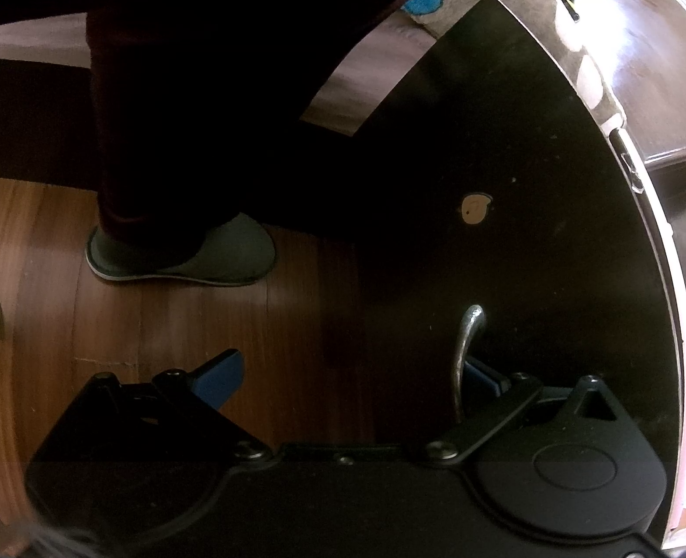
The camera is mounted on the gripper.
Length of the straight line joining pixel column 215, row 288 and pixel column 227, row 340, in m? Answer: 0.080m.
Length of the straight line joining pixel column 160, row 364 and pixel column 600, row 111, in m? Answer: 0.752m.
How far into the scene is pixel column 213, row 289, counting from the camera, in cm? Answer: 46.3cm.
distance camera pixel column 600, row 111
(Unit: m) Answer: 0.334m.
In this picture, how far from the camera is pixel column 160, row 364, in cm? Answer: 38.9cm.
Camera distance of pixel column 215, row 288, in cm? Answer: 46.4cm.
